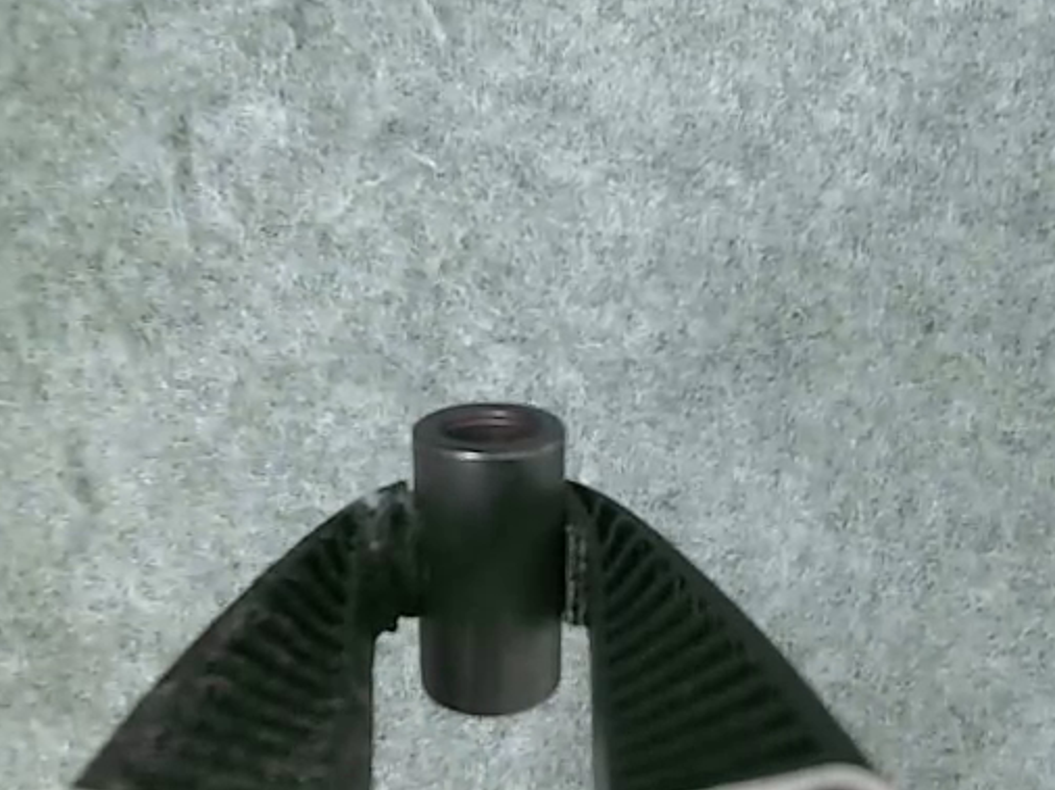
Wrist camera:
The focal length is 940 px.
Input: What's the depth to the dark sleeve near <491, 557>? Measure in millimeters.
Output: 124 millimeters.
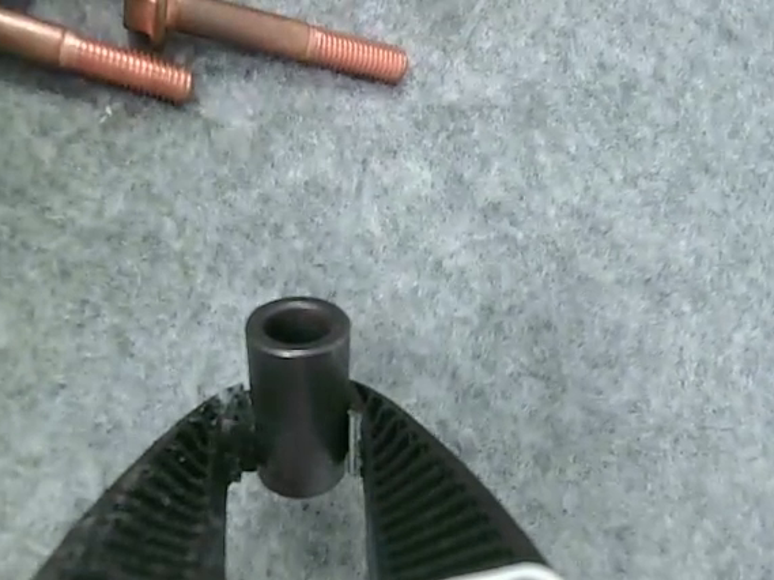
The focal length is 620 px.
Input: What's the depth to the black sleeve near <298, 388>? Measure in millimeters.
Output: 113 millimeters.
